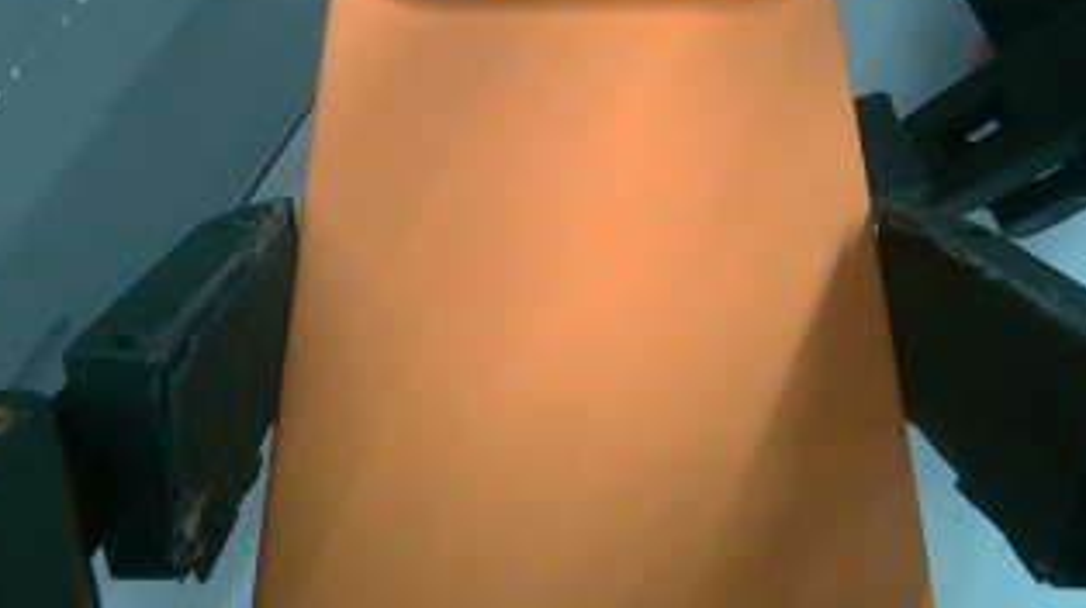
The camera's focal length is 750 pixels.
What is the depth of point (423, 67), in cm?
9.8
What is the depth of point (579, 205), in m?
0.092
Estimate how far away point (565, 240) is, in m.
0.091
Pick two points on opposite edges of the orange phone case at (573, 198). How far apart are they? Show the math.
Real span: about 6.9 cm
Edges: (309, 198), (866, 198)
Span in the image = 866 - 309 = 557 px
